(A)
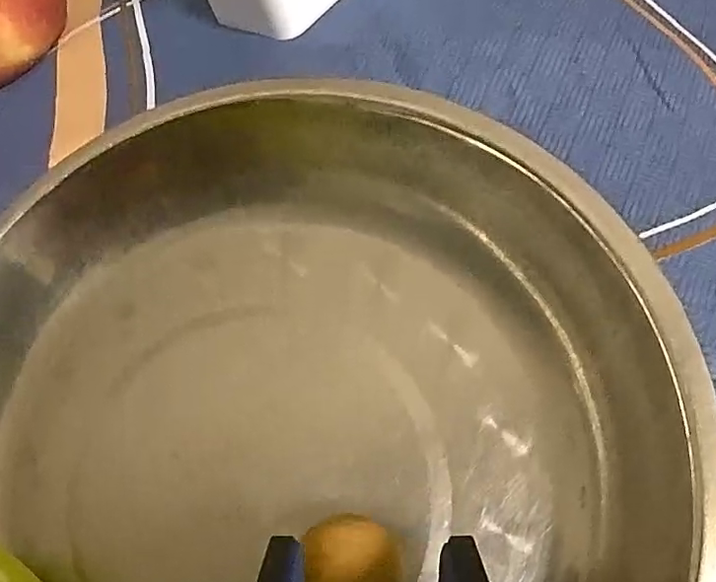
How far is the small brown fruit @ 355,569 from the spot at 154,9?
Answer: I'd say 266 millimetres.
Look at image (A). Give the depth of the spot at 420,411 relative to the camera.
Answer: 155 millimetres from the camera.
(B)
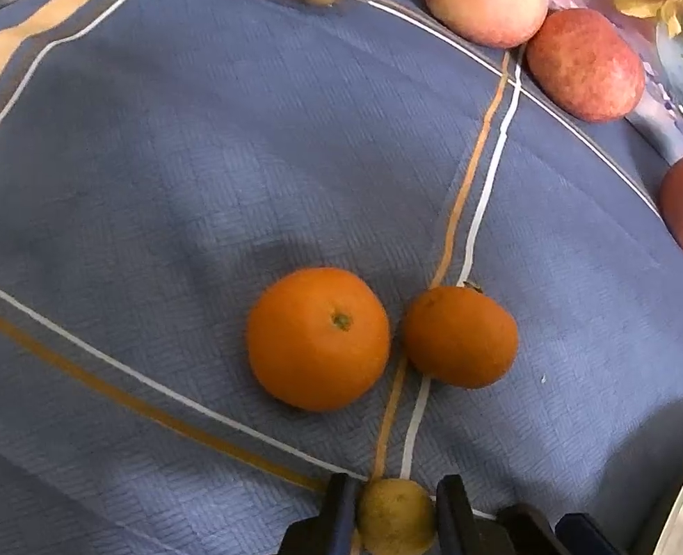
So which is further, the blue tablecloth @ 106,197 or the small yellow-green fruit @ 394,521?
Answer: Farther: the blue tablecloth
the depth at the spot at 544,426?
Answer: Roughly 149 millimetres.
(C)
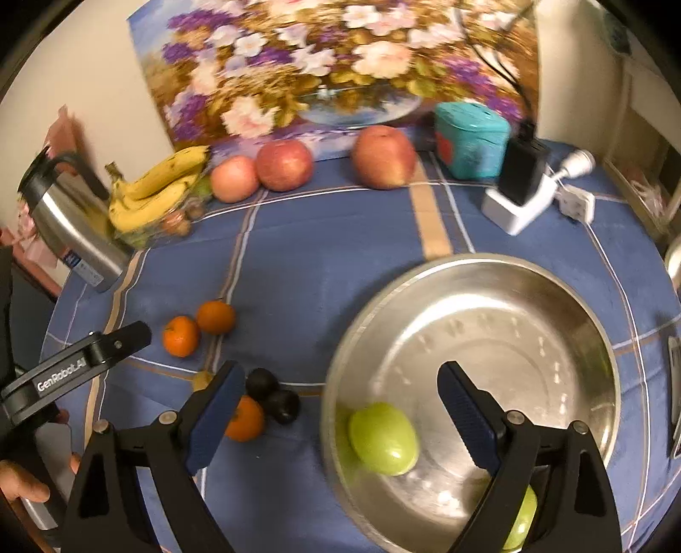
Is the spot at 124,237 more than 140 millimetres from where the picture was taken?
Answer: Yes
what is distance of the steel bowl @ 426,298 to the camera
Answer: I'd estimate 195 millimetres.
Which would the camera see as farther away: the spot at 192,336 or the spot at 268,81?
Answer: That's the spot at 268,81.
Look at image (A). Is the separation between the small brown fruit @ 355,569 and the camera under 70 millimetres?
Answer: No
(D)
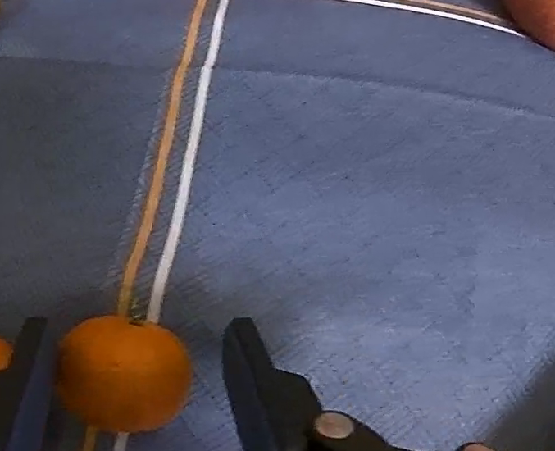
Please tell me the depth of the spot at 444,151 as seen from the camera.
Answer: It's about 177 millimetres away.
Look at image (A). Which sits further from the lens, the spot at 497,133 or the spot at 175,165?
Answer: The spot at 175,165 is further.
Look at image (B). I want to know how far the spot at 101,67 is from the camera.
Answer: Around 142 millimetres.
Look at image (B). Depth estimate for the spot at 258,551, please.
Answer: I'd say 104 millimetres.
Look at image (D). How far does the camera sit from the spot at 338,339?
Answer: It's roughly 148 millimetres from the lens.
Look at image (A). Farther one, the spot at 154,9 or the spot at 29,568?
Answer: Probably the spot at 154,9.
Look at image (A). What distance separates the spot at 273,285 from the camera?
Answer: I'd say 179 millimetres.
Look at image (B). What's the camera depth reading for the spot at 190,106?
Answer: 147 millimetres from the camera.
